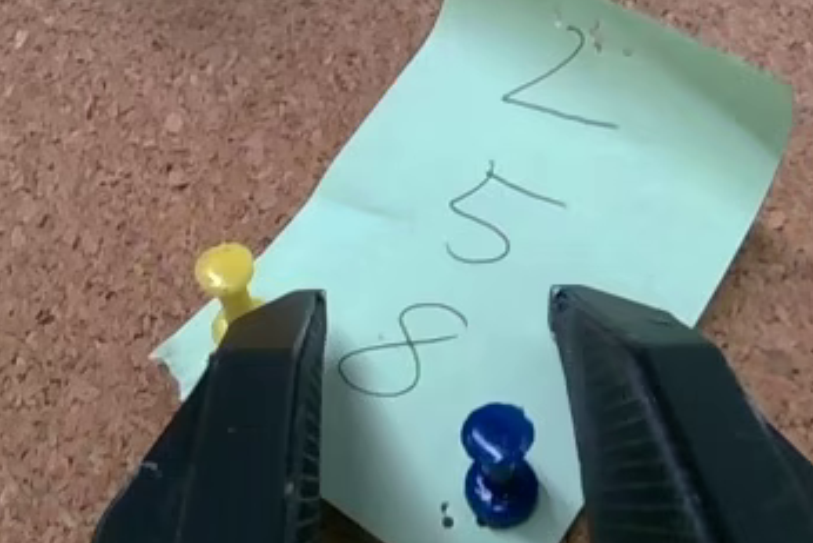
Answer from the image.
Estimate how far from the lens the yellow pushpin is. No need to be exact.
100 millimetres

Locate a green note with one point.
(x=548, y=200)

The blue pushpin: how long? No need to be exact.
13 millimetres

